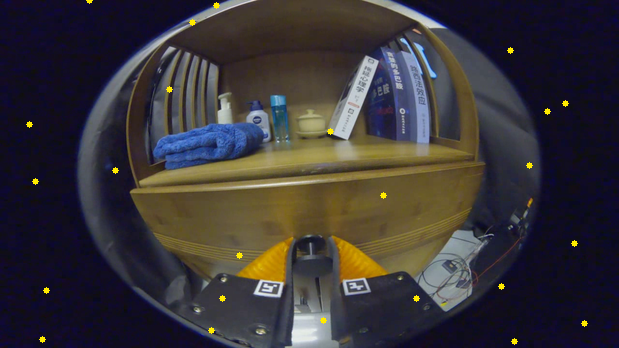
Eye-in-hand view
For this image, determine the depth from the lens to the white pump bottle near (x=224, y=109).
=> about 0.336 m
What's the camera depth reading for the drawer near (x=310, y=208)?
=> about 0.133 m
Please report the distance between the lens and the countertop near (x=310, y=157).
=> about 0.161 m
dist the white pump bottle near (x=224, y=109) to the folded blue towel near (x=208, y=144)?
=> about 0.249 m
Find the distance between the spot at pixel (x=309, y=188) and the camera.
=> about 0.127 m
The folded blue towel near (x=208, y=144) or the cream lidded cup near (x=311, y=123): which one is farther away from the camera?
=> the cream lidded cup
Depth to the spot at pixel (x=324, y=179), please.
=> about 0.129 m
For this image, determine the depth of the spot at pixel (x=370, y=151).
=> about 0.179 m
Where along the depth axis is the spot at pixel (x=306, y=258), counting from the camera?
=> about 0.109 m
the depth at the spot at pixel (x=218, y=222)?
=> about 0.130 m
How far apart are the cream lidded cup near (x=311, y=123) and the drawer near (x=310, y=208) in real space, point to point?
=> about 0.278 m
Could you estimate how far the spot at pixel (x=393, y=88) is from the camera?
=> about 0.232 m
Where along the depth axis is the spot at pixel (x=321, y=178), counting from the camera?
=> about 0.130 m
